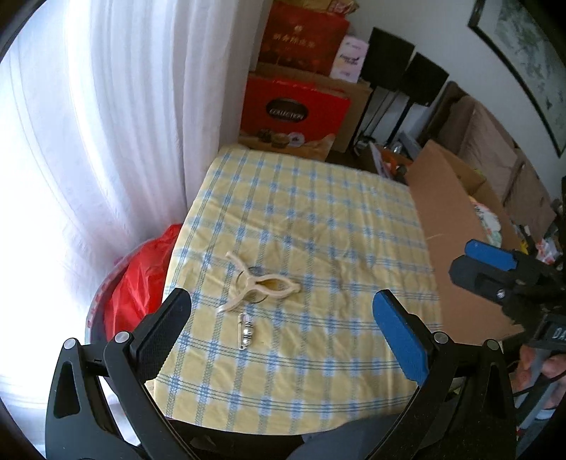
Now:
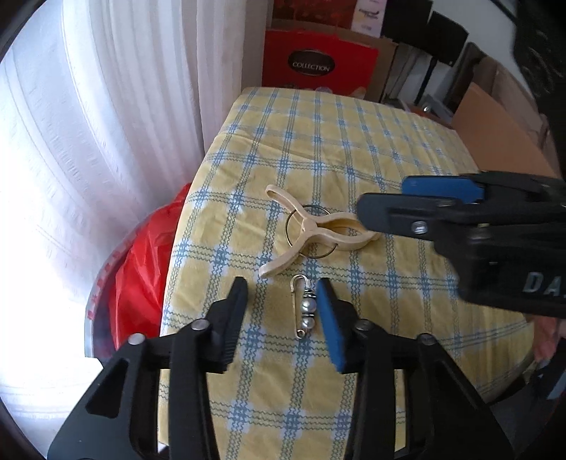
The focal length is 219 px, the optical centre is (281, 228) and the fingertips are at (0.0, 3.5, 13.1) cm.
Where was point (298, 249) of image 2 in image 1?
[242, 297]
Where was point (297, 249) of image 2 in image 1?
[242, 297]
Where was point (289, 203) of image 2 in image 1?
[240, 265]
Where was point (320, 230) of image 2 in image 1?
[257, 286]
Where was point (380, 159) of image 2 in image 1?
[316, 227]
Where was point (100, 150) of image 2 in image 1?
[104, 198]
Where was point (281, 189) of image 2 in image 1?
[236, 254]
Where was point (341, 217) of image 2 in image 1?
[272, 277]
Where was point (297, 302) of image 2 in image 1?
[241, 329]
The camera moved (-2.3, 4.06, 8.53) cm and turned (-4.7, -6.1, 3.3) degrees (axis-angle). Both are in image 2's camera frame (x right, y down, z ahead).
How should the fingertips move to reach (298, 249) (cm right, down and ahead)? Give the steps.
Same point in image 1: (242, 297)
Lens distortion: too large to triangulate
Depth ≈ 13.4 cm
Right of the camera = (x − centre x) × depth ÷ focal length = (298 − 281) × 13.4 ÷ 219 = 1.0 cm
Down from the camera = (y − centre y) × depth ÷ focal length = (249 − 228) × 13.4 ÷ 219 = 1.3 cm
From the fingertips = (right, down, depth) − fingertips = (1.0, 1.3, 13.4) − (0.0, 3.5, 13.1) = (1.0, -2.2, 0.3) cm
Between the fingers? no
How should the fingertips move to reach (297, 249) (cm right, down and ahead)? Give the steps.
Same point in image 1: (242, 297)
Lens distortion: too large to triangulate
Depth ≈ 13.4 cm
Right of the camera = (x − centre x) × depth ÷ focal length = (297 − 281) × 13.4 ÷ 219 = 1.0 cm
Down from the camera = (y − centre y) × depth ÷ focal length = (249 − 228) × 13.4 ÷ 219 = 1.3 cm
From the fingertips = (right, down, depth) − fingertips = (1.0, 1.3, 13.4) − (0.0, 3.5, 13.1) = (1.0, -2.2, 0.3) cm
Between the fingers? no
